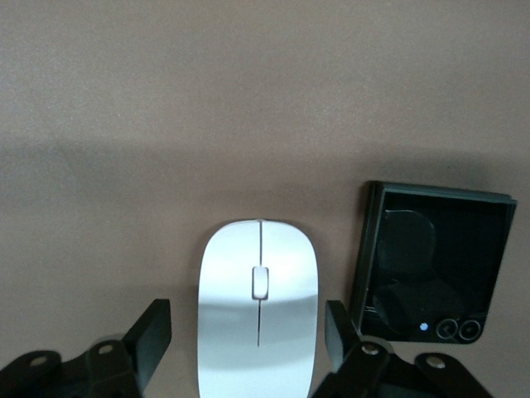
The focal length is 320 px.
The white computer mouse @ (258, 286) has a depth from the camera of 15 centimeters.
